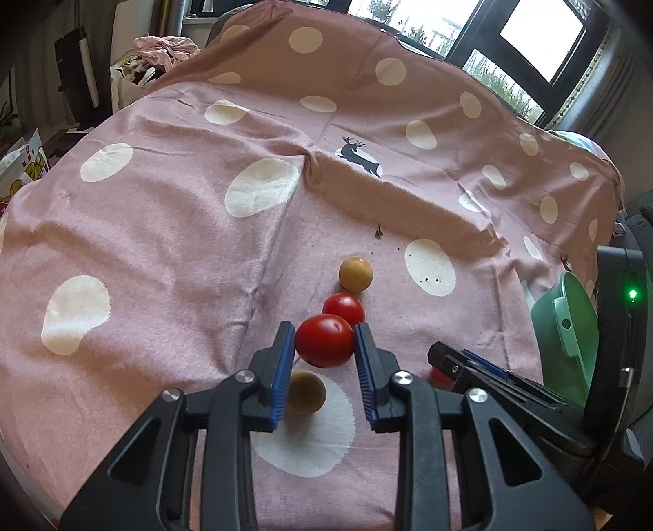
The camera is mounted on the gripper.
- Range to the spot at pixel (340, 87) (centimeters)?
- 41.1 cm
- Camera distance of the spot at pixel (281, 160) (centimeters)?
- 21.4 cm
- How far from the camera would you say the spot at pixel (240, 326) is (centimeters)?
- 12.4 cm
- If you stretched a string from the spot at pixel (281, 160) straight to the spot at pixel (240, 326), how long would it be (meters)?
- 0.158 m
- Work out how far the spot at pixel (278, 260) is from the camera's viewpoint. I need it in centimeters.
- 17.5 cm
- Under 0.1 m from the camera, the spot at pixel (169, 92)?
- no
